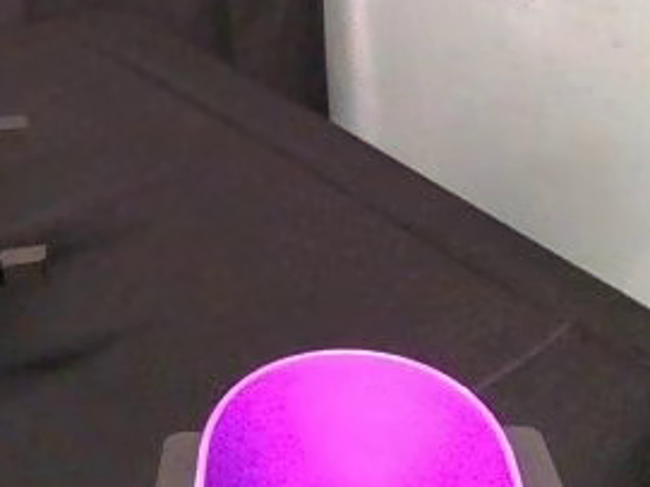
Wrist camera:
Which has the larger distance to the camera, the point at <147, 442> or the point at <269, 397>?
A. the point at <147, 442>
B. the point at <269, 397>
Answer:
A. the point at <147, 442>
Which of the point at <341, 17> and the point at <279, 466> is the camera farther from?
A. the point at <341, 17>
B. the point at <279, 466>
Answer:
A. the point at <341, 17>
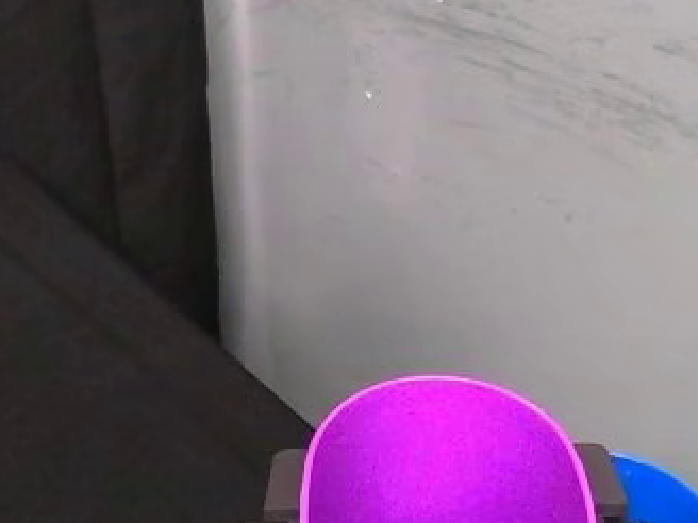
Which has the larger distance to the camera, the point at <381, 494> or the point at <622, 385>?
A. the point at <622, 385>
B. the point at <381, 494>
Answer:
A. the point at <622, 385>
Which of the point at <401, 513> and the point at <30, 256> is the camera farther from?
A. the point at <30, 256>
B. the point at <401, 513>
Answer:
A. the point at <30, 256>
